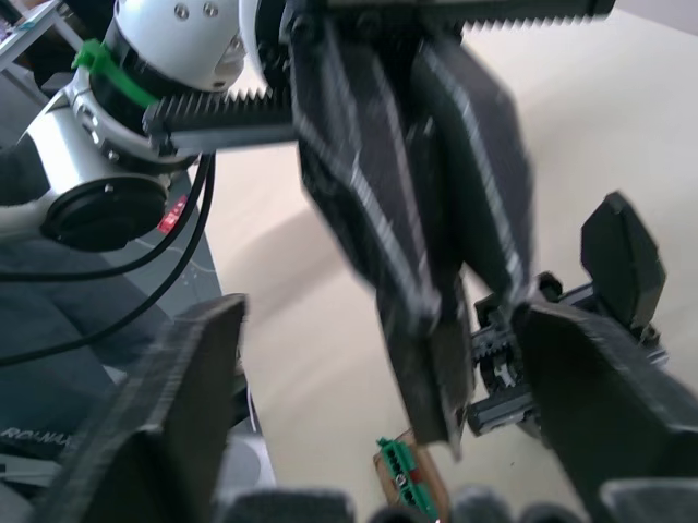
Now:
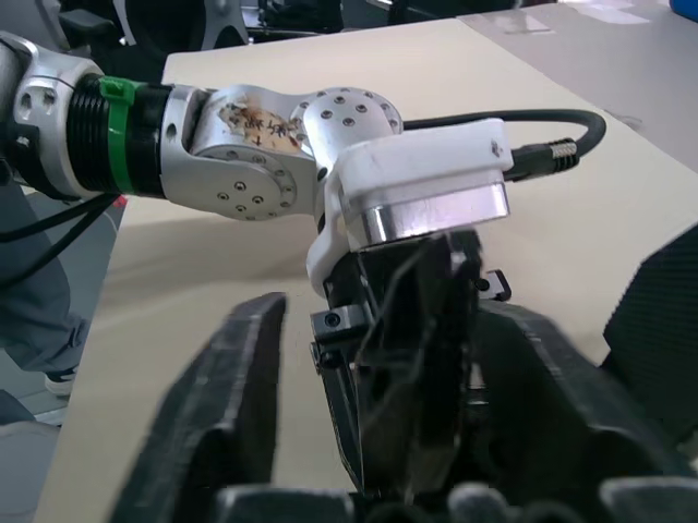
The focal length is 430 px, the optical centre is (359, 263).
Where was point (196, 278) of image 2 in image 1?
[296, 293]
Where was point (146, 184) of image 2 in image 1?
moved
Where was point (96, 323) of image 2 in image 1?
[245, 352]
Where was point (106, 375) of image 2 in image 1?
[271, 384]
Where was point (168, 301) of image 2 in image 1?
[285, 318]
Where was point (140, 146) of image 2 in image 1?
moved
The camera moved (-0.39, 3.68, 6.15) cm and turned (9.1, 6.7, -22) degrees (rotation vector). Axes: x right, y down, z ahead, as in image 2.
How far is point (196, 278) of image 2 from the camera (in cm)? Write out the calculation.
In image 1: (296, 293)
Lens distortion: small
Without the rotation = (296, 293) rotated by (-9.1, -6.7, 22) degrees = (223, 326)
Parallax in y = 326 - 278 = 48 px
Pixels from centre = 326 - 263 = 63 px
Depth = (focal length * move down - pixels from centre * move ahead) / parallax = (430 * 3.68 - 63 * 6.15) / 48 = (1582.4 - 387.45) / 48 = 1194.95 / 48 = 24.9 cm
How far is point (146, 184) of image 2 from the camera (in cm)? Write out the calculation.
In image 1: it moved, so can't triangulate
Depth: about 19.9 cm
